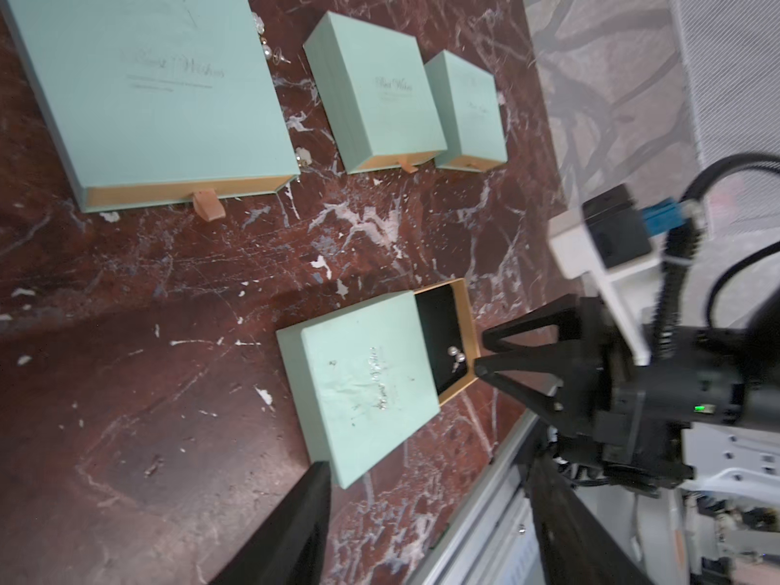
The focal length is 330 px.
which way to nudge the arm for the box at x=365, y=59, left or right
left

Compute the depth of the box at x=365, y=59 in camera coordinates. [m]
0.24

